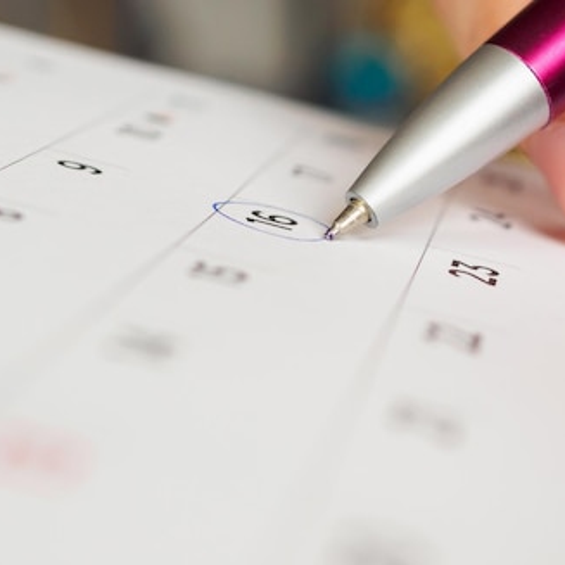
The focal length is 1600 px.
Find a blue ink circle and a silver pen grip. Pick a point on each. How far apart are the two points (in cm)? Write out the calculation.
Blue ink circle: pixel (272, 220), depth ~ 15.9 cm
Silver pen grip: pixel (453, 133), depth ~ 16.0 cm
Gap across the image ~ 2.0 cm
Depth gap = 16.0 - 15.9 = 0.1 cm
Total distance = sqrt(gap across the image**2 + depth gap**2) = sqrt(2.0**2 + 0.1**2) = 2.0 cm
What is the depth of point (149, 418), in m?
0.12
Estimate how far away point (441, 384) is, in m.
0.13
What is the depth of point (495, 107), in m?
0.16
